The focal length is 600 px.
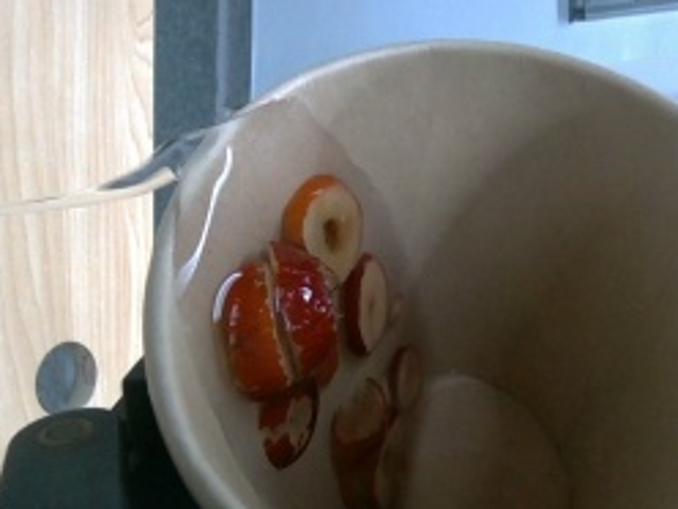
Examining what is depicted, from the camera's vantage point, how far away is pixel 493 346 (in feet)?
0.513

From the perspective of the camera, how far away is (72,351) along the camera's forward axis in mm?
414

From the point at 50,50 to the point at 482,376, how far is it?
14.49 inches

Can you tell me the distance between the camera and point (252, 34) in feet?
5.439

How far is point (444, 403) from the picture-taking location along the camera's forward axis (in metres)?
0.158

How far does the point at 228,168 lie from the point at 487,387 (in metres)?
0.107

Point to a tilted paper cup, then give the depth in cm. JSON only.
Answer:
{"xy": [501, 316], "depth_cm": 14.8}

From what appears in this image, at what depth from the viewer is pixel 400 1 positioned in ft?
4.915

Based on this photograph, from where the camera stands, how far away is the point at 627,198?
96 millimetres

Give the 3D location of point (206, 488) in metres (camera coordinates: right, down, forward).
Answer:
(-0.013, 0.024, 0.061)

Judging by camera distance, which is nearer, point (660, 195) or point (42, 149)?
point (660, 195)

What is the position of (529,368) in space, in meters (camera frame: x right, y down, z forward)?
(0.050, 0.030, 0.151)

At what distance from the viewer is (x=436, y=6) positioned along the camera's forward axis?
57.60 inches

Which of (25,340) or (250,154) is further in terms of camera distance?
(25,340)

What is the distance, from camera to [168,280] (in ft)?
0.245

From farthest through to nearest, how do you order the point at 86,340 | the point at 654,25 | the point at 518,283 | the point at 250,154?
the point at 654,25
the point at 86,340
the point at 518,283
the point at 250,154

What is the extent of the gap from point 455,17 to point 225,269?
4.933 feet

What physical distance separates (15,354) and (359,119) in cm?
34.6
